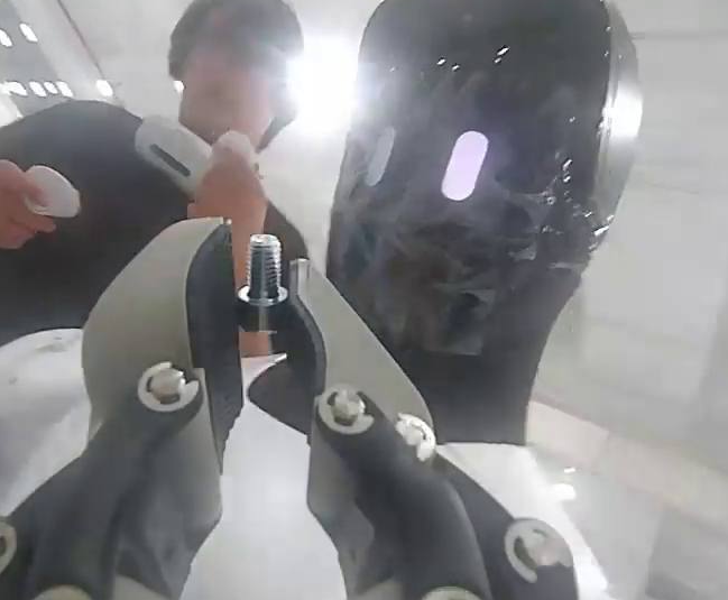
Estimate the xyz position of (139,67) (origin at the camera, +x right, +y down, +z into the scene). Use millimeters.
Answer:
(-2917, -3071, 6561)

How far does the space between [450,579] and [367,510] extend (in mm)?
17

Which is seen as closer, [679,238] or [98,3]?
[679,238]

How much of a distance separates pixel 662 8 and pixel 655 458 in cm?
370.4

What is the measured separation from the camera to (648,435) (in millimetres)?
5501

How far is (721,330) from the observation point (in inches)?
186.01

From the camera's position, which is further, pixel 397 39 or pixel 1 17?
pixel 1 17

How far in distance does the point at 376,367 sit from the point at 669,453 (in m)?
5.997

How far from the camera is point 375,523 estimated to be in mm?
82

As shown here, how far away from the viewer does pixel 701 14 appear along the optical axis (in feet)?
12.921

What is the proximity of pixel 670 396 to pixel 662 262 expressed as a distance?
4.050 feet

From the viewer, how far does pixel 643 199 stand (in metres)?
4.722

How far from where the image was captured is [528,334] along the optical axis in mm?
309

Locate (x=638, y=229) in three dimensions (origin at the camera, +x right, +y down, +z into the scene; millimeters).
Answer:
(2258, -590, 4838)

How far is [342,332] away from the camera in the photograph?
0.372 ft

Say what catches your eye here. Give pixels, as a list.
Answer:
- small bolt (257, 268)

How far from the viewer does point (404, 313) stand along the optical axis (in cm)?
29.6

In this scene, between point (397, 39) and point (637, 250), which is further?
point (637, 250)
